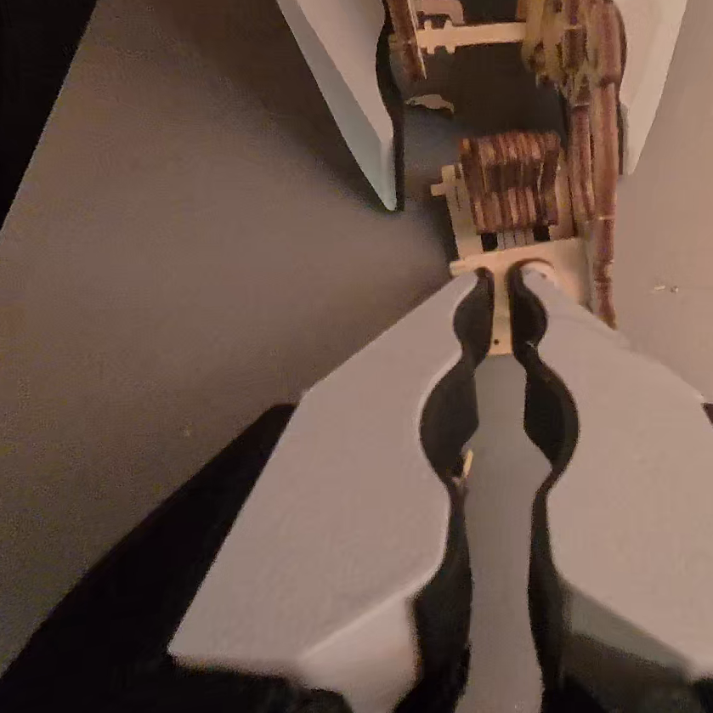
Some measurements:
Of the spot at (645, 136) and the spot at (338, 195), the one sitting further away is the spot at (338, 195).
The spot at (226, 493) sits 8.6cm from the camera.
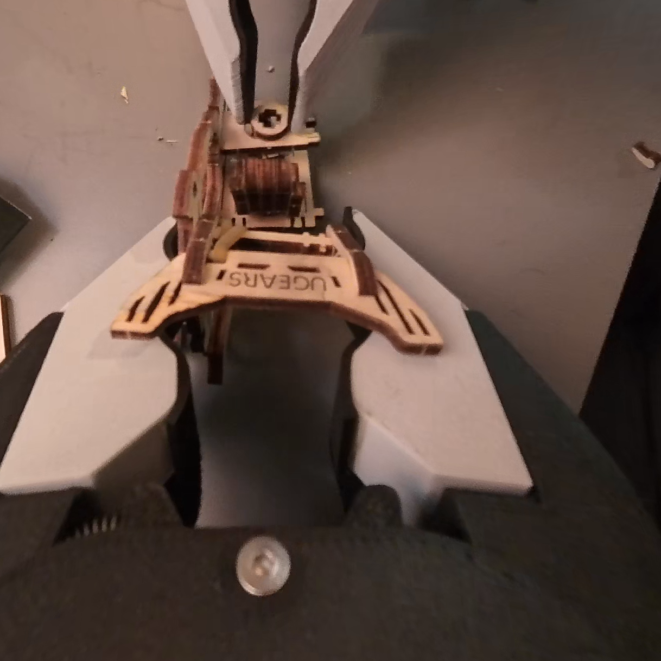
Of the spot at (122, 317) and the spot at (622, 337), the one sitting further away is the spot at (622, 337).
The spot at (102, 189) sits 14.0cm from the camera.
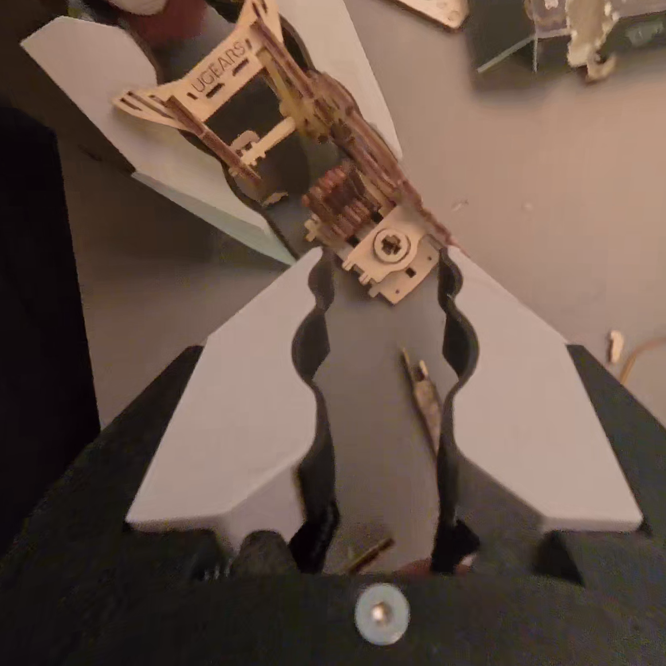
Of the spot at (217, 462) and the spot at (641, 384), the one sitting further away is the spot at (641, 384).
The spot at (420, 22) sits 18.8cm from the camera.
